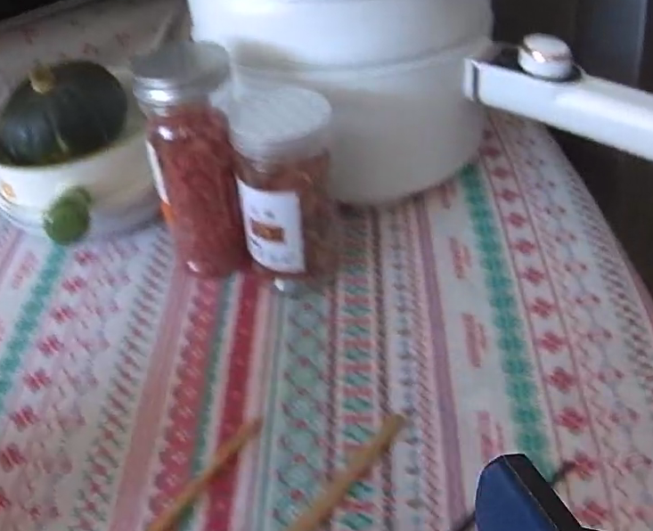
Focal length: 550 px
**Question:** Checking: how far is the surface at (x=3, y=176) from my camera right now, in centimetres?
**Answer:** 42.3

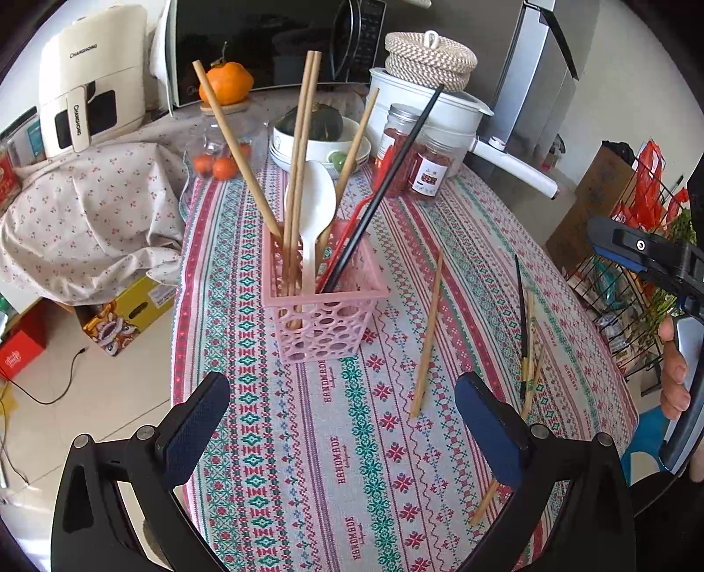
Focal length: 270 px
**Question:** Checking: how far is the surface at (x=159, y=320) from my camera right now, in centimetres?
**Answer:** 54.4

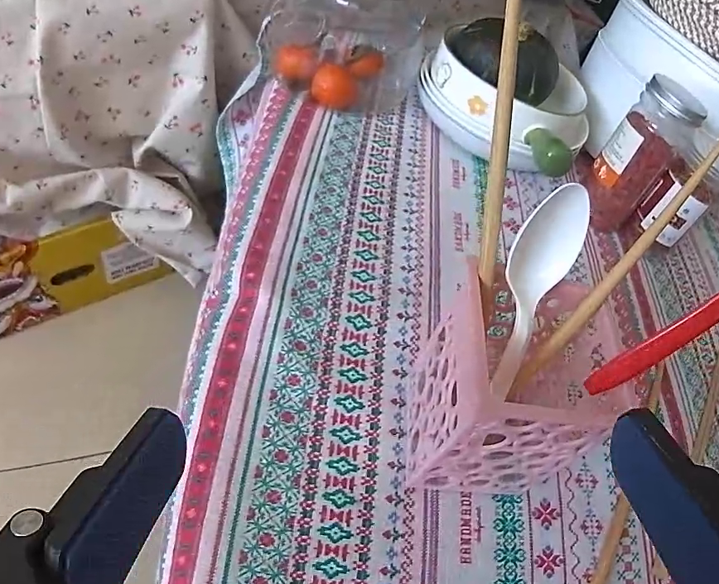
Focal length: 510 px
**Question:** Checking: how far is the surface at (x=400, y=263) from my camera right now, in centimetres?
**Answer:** 33.6

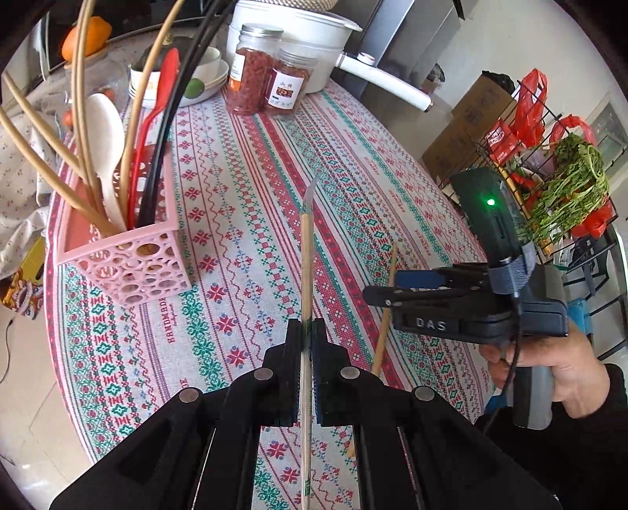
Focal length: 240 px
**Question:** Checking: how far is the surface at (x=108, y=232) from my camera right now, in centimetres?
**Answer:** 11.6

